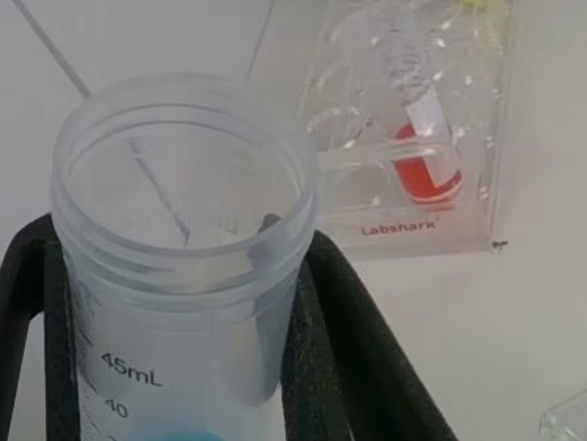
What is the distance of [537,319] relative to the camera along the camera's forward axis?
0.417 m

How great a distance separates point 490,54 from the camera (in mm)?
521

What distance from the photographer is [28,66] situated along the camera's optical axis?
0.404 meters

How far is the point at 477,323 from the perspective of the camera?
1.397 ft

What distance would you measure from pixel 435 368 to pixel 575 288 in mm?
72

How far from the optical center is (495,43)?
0.533m

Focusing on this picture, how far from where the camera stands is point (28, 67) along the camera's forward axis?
15.88 inches

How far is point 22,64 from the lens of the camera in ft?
1.312

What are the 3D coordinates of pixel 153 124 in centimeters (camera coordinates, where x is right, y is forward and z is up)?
(-2.0, 12.2, 1.4)

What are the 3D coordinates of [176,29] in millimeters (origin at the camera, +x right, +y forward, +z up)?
(-73, 517, 116)

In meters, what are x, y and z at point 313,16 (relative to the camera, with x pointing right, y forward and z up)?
(0.010, 0.610, 0.140)

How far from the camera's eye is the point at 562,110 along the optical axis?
495mm

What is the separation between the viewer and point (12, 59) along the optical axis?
1.295 feet
